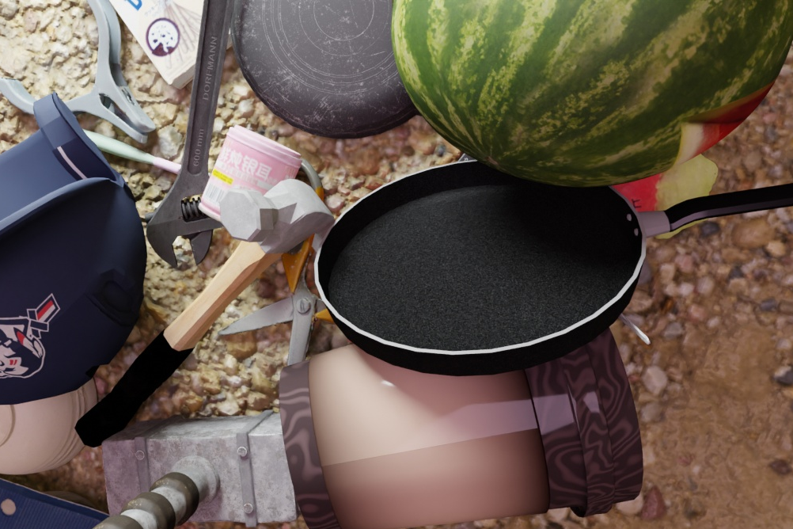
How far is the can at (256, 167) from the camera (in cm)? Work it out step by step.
Edge pixels: (257, 133), (219, 220)
Actual size across the line of sight ~ 8.1 cm
Size in the image = sqrt((257 - 219)**2 + (220 - 133)**2) = 95 px
Focal length ~ 730 px
Depth = focal length * actual size / size in the image = 730 * 8.1 / 95 = 62.2 cm
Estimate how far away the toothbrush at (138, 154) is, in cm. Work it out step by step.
Edge pixels: (86, 135), (180, 168)
Actual size across the line of sight ~ 9.3 cm
Size in the image = sqrt((180 - 86)**2 + (168 - 135)**2) = 100 px
Depth = focal length * actual size / size in the image = 730 * 9.3 / 100 = 67.9 cm
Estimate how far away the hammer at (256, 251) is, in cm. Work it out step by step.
Edge pixels: (75, 431), (321, 201)
Actual size across the line of sight ~ 28.6 cm
Size in the image = sqrt((321 - 75)**2 + (431 - 201)**2) = 337 px
Depth = focal length * actual size / size in the image = 730 * 28.6 / 337 = 62.0 cm
